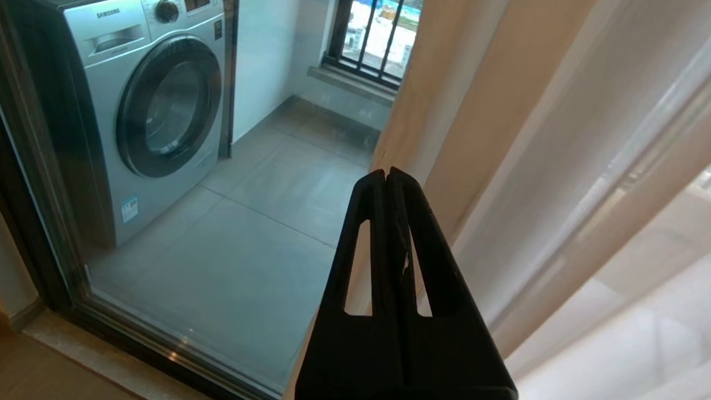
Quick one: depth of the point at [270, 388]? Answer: 110.1 cm
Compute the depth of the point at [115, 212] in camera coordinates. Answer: 125.6 cm
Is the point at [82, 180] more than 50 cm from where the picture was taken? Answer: yes
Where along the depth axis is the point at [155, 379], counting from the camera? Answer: 112.5 cm
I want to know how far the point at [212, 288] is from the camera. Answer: 140.9 cm
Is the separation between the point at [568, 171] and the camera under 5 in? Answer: no
